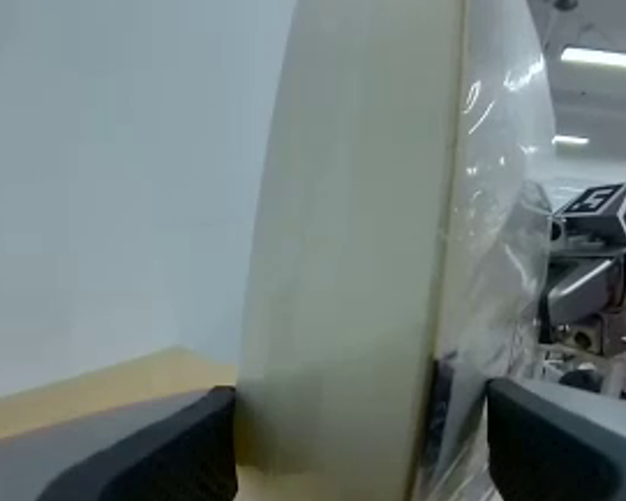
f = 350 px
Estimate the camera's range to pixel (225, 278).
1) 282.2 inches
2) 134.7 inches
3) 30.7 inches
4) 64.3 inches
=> 3) 30.7 inches
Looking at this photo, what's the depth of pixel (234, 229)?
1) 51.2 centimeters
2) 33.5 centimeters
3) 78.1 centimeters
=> 3) 78.1 centimeters
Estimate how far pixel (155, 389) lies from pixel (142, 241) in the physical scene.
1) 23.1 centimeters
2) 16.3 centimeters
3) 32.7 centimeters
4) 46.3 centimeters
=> 1) 23.1 centimeters
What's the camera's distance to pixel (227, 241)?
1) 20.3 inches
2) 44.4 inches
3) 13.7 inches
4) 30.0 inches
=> 4) 30.0 inches
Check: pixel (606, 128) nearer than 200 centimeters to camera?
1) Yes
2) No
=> 2) No
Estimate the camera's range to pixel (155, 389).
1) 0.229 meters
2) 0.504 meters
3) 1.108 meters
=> 2) 0.504 meters
